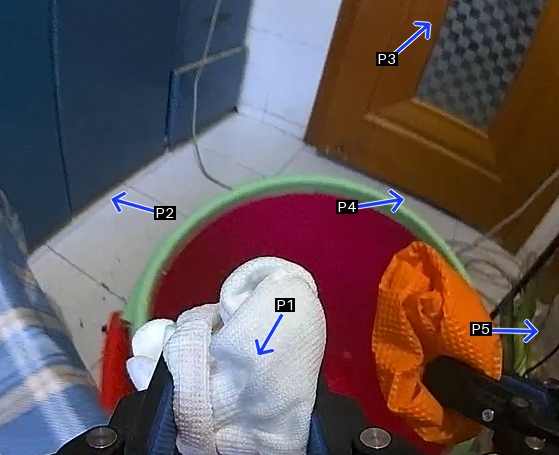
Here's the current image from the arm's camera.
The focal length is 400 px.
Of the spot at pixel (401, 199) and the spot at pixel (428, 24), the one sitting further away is the spot at pixel (401, 199).
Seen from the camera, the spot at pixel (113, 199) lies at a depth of 101.9 centimeters.
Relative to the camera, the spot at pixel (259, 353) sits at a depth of 8.6 centimeters.
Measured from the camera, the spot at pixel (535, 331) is 55.3 centimeters away.
